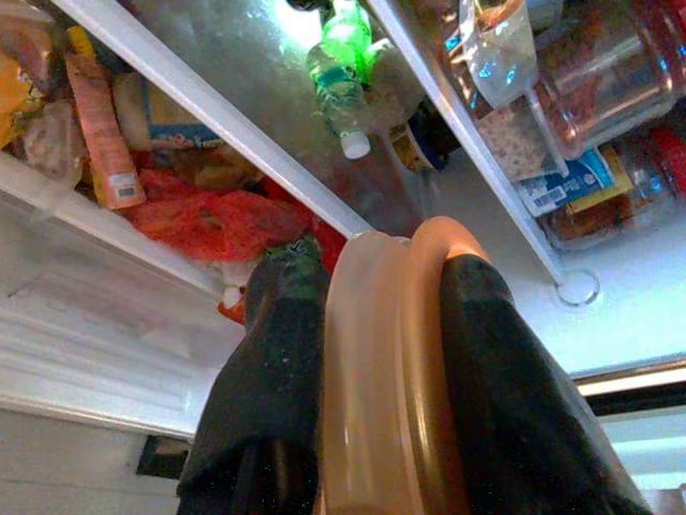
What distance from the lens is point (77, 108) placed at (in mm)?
405

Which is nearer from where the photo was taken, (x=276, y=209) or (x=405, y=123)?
(x=276, y=209)

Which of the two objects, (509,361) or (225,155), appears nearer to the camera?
(509,361)

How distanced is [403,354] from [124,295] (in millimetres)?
618

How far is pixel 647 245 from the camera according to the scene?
1.623ft

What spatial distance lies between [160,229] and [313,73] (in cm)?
25.9

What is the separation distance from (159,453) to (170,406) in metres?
0.11

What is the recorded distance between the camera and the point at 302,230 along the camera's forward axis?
54.2 centimetres

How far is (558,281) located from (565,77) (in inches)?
11.05

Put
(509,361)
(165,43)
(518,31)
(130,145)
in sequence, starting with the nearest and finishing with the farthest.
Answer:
(509,361) → (518,31) → (165,43) → (130,145)

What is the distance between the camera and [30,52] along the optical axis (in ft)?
1.20

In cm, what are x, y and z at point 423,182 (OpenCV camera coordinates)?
(12.2, -11.9, 71.3)

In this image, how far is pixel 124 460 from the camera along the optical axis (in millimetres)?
759

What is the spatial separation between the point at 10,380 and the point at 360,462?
0.72 m

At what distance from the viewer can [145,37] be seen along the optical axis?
296 mm

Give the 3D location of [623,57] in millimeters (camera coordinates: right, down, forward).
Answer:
(192, -139, 302)

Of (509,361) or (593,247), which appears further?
(593,247)

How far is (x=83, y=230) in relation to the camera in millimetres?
453

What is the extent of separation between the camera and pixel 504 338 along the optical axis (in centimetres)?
6.5

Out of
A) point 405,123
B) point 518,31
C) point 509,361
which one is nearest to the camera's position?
point 509,361

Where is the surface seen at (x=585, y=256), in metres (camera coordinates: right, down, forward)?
(0.288, 0.002, 0.527)

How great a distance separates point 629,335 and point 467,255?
19.23 inches

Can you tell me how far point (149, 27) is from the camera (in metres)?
0.34
